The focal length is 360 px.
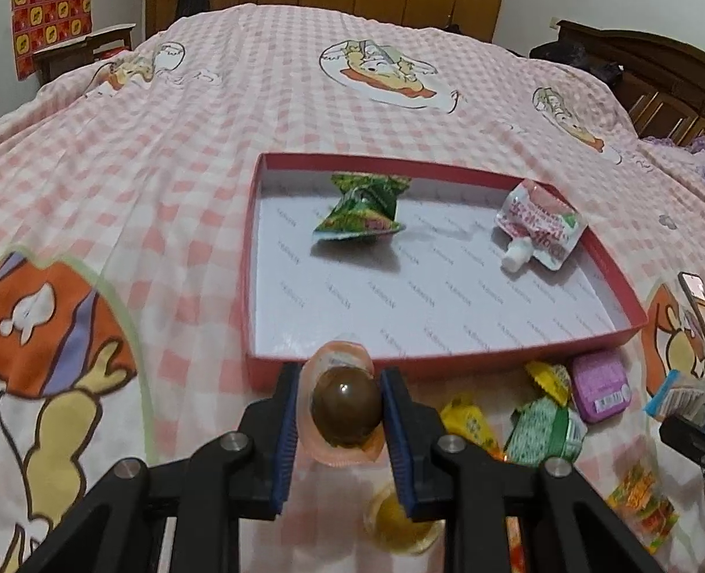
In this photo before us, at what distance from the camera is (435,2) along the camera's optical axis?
207.4 centimetres

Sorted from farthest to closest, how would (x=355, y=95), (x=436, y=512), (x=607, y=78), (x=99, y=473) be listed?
1. (x=607, y=78)
2. (x=355, y=95)
3. (x=99, y=473)
4. (x=436, y=512)

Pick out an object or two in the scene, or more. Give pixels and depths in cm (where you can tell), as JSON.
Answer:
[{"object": "red-and-white spouted pouch", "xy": [539, 226], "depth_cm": 25.3}, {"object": "yellow jelly cup", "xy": [402, 523]}, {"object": "clear pink-edged wrapper", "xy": [344, 404]}, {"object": "shallow red box", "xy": [469, 348]}, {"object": "green wrapped snack", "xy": [362, 206], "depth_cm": 22.0}]

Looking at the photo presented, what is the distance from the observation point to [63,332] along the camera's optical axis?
0.478 ft

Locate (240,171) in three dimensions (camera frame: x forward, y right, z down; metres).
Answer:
(0.273, -0.092, -0.095)

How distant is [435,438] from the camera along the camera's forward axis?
0.081 metres

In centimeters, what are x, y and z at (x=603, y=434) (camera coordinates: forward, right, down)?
(17.3, 16.4, 9.5)

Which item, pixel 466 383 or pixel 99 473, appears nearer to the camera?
pixel 99 473

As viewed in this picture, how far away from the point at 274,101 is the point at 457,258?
32.4cm

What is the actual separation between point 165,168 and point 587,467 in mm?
359

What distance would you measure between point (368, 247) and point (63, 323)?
0.646 feet

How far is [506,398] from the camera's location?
0.600 feet

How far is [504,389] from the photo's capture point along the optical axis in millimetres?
186

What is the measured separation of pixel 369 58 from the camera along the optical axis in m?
0.645

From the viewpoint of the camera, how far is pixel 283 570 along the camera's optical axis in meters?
0.112

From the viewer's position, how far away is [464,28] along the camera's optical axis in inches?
88.51

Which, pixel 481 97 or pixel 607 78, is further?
pixel 607 78

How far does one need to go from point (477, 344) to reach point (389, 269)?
73 millimetres
